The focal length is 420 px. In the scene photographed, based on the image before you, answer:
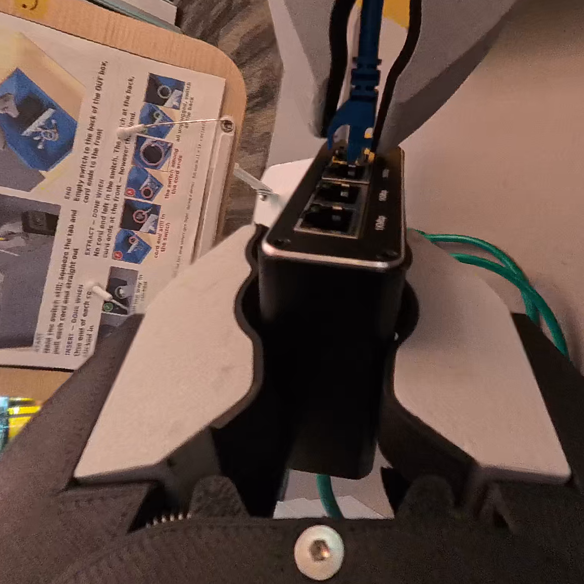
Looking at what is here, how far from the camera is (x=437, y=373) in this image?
7.7 centimetres

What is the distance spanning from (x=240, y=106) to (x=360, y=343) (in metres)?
0.366

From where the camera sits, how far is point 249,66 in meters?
2.440

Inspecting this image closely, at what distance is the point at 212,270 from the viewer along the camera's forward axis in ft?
0.355

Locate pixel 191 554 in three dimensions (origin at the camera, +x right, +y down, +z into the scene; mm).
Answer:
(-12, 31, 54)

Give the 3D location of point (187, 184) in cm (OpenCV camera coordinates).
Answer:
(-9.2, -9.9, 38.5)

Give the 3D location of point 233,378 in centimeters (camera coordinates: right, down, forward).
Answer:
(-1.0, 1.5, 8.0)

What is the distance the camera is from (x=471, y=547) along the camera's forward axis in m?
0.051

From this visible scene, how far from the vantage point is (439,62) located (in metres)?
0.099

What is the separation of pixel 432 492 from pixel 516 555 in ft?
0.041

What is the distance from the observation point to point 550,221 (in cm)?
26.4

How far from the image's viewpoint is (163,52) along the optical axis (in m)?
0.377

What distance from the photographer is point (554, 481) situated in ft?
0.197

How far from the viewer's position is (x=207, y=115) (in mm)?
380

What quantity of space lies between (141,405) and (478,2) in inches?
4.43
